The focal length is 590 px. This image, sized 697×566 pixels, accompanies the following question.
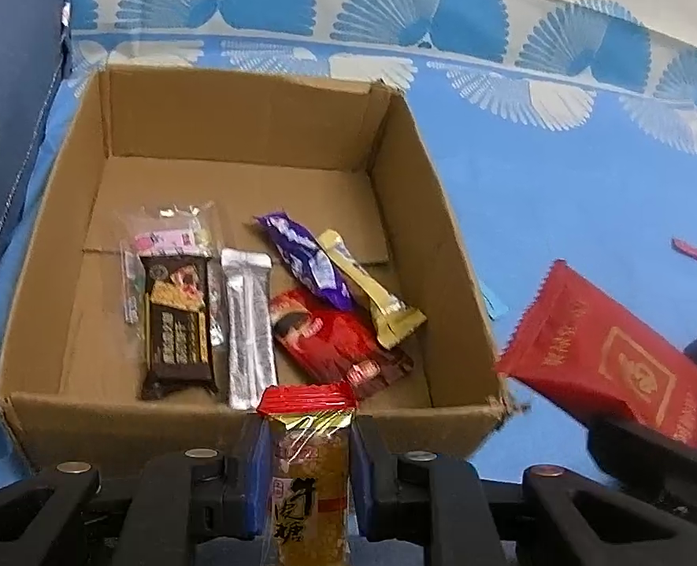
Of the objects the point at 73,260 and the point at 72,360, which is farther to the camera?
the point at 73,260

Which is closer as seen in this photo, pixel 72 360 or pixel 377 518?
pixel 377 518

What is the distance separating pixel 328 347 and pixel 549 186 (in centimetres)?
41.3

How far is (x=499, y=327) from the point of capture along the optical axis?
20.99 inches

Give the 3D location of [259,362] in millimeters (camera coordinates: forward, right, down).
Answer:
(402, -62, 55)

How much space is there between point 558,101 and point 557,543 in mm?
873

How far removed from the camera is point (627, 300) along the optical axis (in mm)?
593

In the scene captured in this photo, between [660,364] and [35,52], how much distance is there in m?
0.64

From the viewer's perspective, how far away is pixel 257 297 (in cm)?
44.3

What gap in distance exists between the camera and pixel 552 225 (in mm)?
650

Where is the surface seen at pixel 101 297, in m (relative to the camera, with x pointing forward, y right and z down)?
(0.434, -0.195, 0.011)

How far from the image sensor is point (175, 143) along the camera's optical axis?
546 mm

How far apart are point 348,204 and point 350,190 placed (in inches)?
0.88

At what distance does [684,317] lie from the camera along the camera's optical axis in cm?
59.3

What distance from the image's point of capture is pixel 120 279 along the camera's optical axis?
44.9cm

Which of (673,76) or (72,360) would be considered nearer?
(72,360)

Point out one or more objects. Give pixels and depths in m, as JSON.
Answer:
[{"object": "corrugated cardboard box", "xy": [237, 117], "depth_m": 0.537}, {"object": "blue sofa cover", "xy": [605, 201], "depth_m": 0.703}, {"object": "slim amber candy bar", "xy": [309, 493], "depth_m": 0.144}]

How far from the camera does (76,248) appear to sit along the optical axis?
43.7 centimetres
